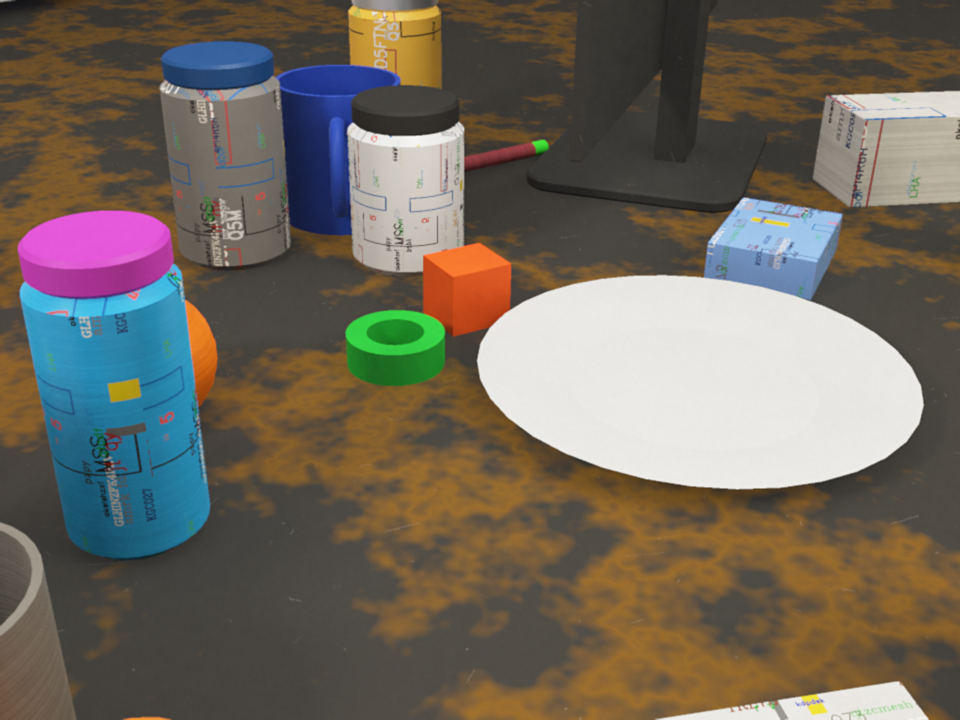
Find the distance between pixel (854, 129) and the camera.
[1] 41.7 cm
[2] 83.8 cm
[3] 20.7 cm
2
Depth of the block near (466, 288) from the viewer?
[1] 64.5 cm
[2] 42.3 cm
1
Distance from the monitor near (629, 148) to the jar near (116, 381)?
[1] 61.3 cm
[2] 95.0 cm
[3] 39.6 cm
[4] 147.2 cm
1
Find the depth of the jar near (116, 381).
[1] 25.0 cm
[2] 42.4 cm
2
